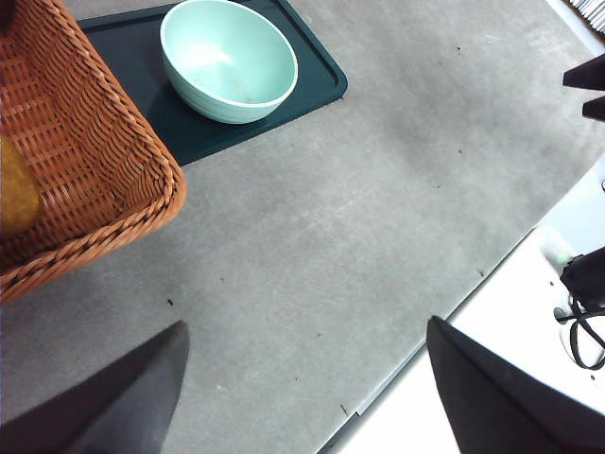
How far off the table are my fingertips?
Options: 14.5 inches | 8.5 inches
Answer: 8.5 inches
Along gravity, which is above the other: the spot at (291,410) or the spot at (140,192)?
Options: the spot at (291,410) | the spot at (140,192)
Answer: the spot at (140,192)
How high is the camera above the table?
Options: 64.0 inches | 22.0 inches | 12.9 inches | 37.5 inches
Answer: 12.9 inches
